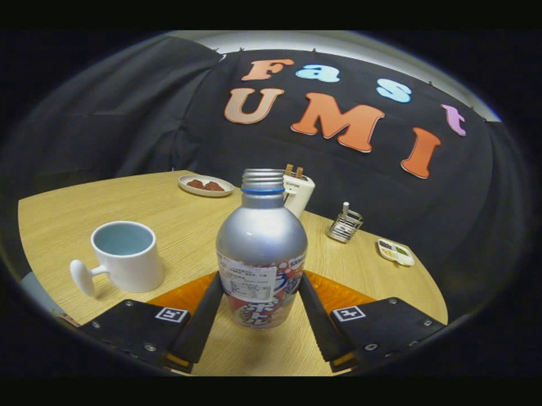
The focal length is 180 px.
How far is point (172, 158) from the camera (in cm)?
99.0
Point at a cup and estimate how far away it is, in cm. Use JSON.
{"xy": [128, 263], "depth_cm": 13.8}
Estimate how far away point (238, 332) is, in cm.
15.8
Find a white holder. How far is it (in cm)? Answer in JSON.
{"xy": [299, 193], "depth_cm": 51.5}
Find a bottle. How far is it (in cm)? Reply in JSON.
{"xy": [261, 248], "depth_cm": 10.6}
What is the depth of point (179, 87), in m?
0.730
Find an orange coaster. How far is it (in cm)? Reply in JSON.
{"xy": [342, 294], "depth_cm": 10.0}
